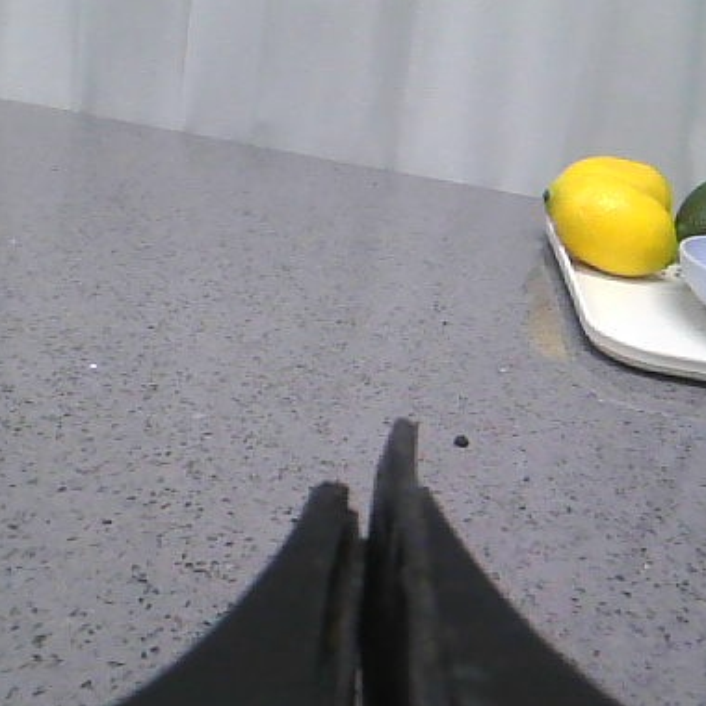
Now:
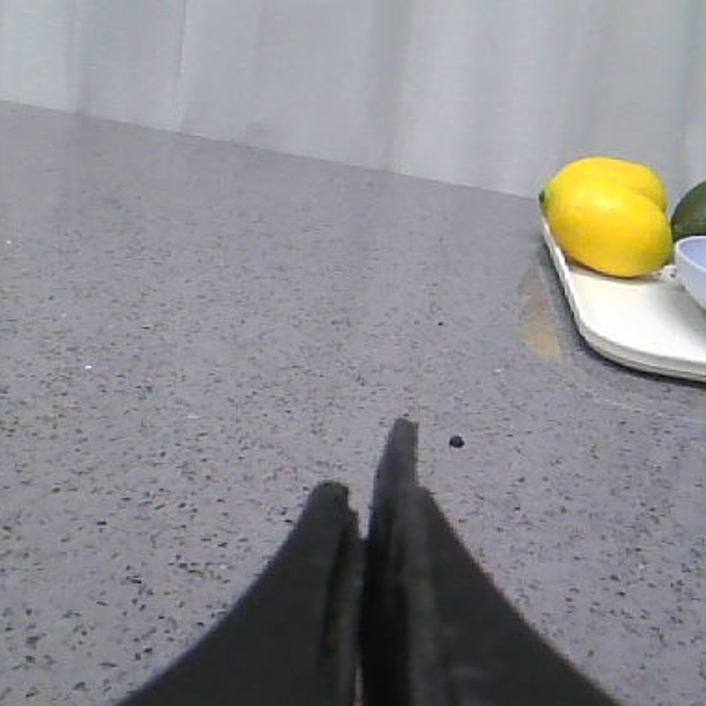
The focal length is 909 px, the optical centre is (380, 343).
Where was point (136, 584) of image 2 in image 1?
[142, 583]
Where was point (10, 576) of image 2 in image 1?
[16, 575]
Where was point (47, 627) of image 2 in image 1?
[53, 625]
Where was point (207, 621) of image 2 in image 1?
[212, 620]
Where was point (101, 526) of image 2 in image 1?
[107, 525]
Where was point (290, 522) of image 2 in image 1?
[294, 522]
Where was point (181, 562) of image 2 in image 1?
[186, 561]
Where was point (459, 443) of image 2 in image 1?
[464, 442]
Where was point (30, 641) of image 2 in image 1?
[37, 640]
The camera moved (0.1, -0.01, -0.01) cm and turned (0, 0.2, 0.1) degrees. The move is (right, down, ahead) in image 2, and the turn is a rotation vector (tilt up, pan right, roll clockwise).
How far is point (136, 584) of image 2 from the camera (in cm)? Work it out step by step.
Match in image 1: (142, 583)
Lens distortion: small
Without the rotation = (142, 583) rotated by (0, -0.2, -0.1) degrees = (139, 584)
Parallax in x = 139 - 136 = 3 px, too small to triangulate
Depth ≈ 24.1 cm
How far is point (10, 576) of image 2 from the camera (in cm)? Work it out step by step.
Match in image 1: (16, 575)
Lens distortion: small
Without the rotation = (16, 575) rotated by (0, -0.2, -0.1) degrees = (13, 576)
Parallax in x = 13 - 10 = 3 px, too small to triangulate
Depth ≈ 23.6 cm
